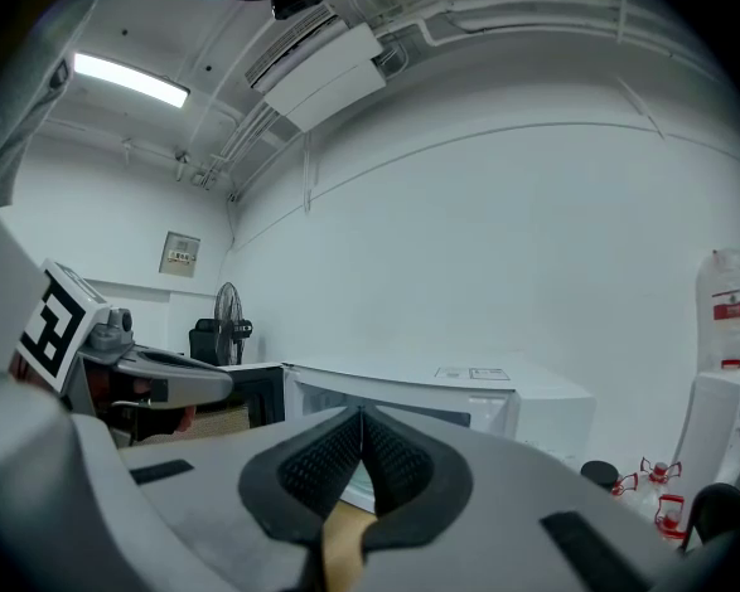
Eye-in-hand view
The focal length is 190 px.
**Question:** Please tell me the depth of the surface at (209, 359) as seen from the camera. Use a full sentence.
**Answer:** The surface at (209, 359) has a depth from the camera of 1.612 metres.

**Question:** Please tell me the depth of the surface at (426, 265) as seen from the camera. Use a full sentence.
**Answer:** The surface at (426, 265) has a depth from the camera of 0.876 metres.

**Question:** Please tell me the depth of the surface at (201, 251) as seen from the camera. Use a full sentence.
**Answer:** The surface at (201, 251) has a depth from the camera of 1.971 metres.

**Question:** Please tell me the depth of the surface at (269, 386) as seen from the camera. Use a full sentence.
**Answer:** The surface at (269, 386) has a depth from the camera of 0.271 metres.

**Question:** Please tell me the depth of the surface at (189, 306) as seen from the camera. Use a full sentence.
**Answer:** The surface at (189, 306) has a depth from the camera of 1.838 metres.

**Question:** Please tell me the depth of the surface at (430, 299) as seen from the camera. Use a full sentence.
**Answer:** The surface at (430, 299) has a depth from the camera of 0.842 metres.

